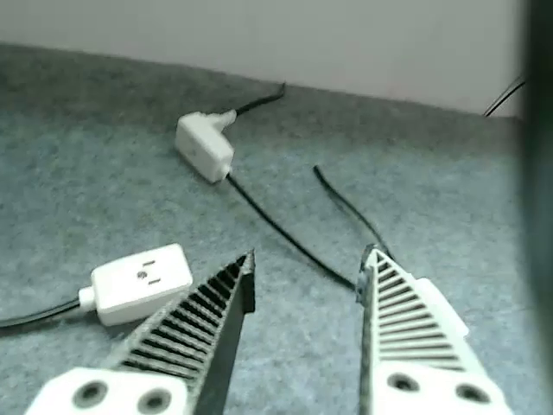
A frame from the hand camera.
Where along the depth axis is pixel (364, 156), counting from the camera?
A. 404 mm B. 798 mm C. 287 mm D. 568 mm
A.
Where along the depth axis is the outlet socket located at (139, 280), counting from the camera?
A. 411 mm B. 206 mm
B.
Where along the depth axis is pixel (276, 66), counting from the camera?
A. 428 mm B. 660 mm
A.
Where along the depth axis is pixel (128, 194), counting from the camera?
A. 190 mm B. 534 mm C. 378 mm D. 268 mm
D.
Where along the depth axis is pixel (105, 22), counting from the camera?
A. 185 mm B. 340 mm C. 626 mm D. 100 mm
B.
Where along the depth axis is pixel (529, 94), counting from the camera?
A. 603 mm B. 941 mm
A.
